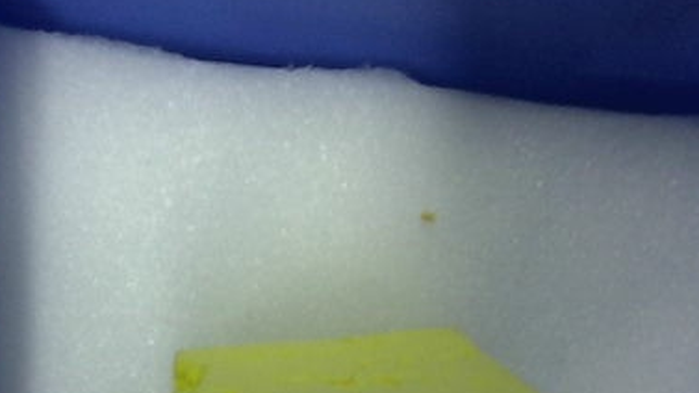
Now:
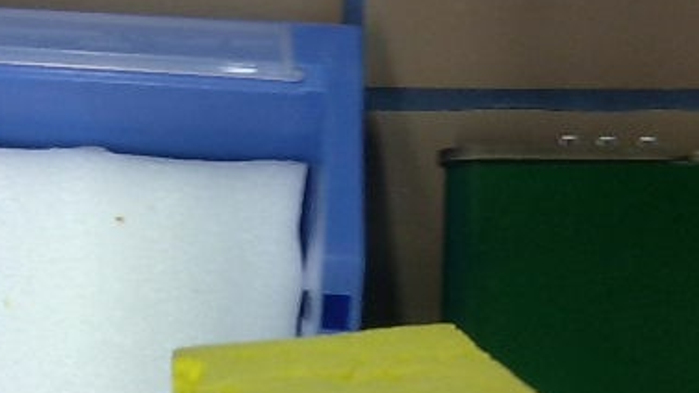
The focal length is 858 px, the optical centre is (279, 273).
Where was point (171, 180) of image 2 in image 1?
[533, 147]
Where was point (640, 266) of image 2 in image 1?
out of view
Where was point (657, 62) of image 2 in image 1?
out of view
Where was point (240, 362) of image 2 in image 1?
moved
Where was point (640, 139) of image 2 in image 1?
out of view
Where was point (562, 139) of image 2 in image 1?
out of view
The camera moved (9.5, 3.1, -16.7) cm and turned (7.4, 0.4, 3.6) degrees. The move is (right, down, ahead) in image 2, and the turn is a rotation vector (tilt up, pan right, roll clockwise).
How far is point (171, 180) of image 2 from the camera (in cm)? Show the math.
Same point in image 1: (533, 147)
Lens distortion: small
Without the rotation = (533, 147) rotated by (-7.4, -0.4, -3.6) degrees = (519, 244)
Disparity in x = 519 - 171 = 348 px
Pixels from centre = 519 - 279 = 240 px
Depth = (focal length * move right - pixels from centre * move ahead) / disparity = (858 * 9.5 - 240 * (-16.7)) / 348 = (8151 - (-4008)) / 348 = 12159 / 348 = 34.9 cm
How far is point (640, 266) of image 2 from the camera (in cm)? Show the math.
Same point in image 1: out of view, so can't triangulate
Depth: about 31.4 cm
